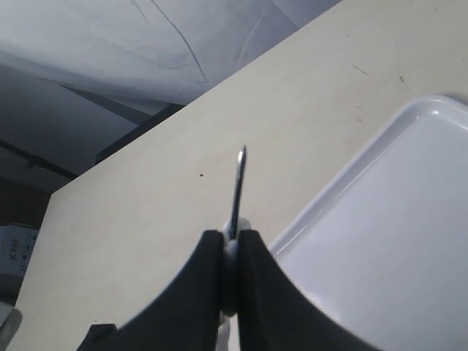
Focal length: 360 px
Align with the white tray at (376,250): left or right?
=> Right.
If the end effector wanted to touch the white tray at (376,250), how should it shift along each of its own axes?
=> Right: 13.3 centimetres / down: 12.0 centimetres / forward: 17.6 centimetres.
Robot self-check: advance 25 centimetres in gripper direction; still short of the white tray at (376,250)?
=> No.
